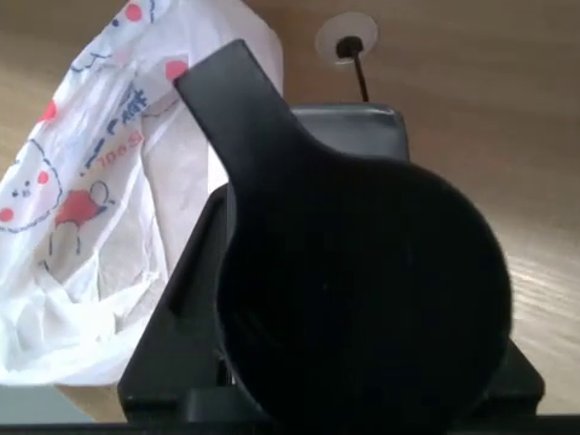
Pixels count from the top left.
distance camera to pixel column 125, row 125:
0.37 m
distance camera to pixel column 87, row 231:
0.35 m
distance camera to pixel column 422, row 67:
0.34 m
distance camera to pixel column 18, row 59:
0.48 m
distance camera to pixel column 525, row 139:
0.30 m
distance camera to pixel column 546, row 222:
0.27 m
